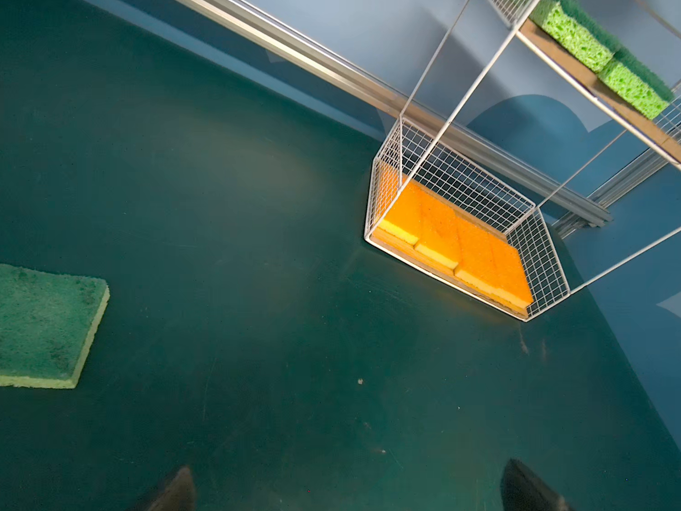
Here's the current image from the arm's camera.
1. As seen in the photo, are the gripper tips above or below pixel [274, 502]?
above
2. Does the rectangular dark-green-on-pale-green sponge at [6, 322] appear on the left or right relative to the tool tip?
left
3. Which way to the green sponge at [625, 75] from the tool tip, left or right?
right
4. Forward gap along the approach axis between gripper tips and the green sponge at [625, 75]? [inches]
9.0
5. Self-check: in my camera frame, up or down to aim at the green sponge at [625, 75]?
up
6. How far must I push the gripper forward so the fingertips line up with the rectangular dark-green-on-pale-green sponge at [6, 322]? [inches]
3.7
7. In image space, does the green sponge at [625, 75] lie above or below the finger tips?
above
